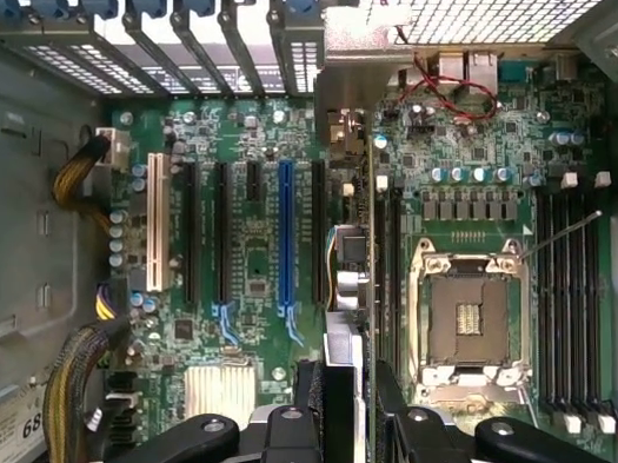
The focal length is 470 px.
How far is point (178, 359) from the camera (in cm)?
29.8
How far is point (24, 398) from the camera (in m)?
0.228
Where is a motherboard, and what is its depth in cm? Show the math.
Pixel: (231, 197)
Edges: (111, 252), (607, 261)
Span in pixels = sqrt((607 - 111)^2 + (261 - 252)^2) = 496 px
Real span: about 31.7 cm
Depth = focal length * real span / span in pixels = 470 * 31.7 / 496 = 30.0 cm
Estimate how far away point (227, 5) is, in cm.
19.3
